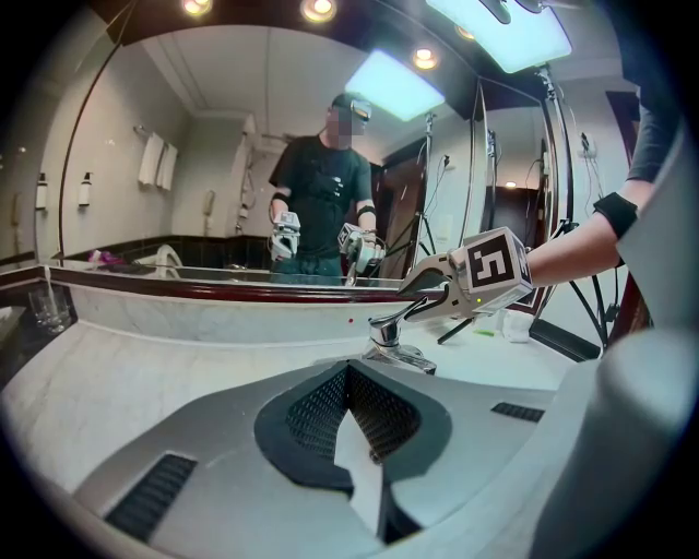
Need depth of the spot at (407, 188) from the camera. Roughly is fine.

148 centimetres.

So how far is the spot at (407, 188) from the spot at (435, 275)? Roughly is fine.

159 centimetres.

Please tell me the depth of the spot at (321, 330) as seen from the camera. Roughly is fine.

35 centimetres.

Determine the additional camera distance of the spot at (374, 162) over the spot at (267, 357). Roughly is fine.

126 centimetres.

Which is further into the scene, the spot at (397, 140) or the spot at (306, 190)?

The spot at (397, 140).

